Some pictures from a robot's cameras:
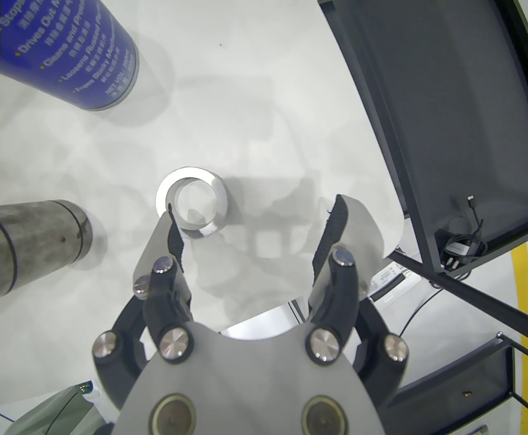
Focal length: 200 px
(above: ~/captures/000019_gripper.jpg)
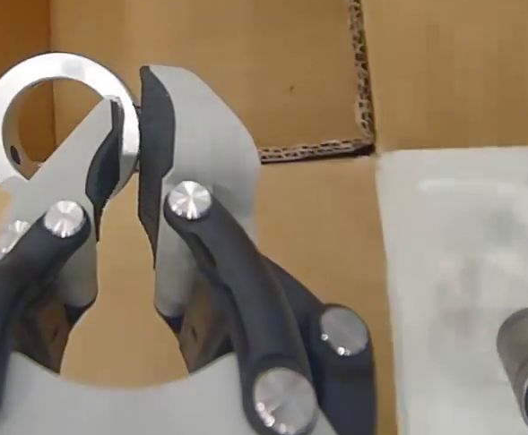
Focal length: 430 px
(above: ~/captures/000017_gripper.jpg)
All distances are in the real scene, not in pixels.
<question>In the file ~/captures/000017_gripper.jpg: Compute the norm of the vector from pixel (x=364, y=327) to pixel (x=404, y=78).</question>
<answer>10.5 cm</answer>
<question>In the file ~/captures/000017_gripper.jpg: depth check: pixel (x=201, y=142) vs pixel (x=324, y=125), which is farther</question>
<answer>Pixel (x=324, y=125)</answer>
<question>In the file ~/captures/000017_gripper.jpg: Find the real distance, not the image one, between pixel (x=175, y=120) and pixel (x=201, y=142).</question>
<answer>0.9 cm</answer>
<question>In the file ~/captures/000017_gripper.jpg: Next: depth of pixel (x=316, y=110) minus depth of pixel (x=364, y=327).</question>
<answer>24.1 cm</answer>
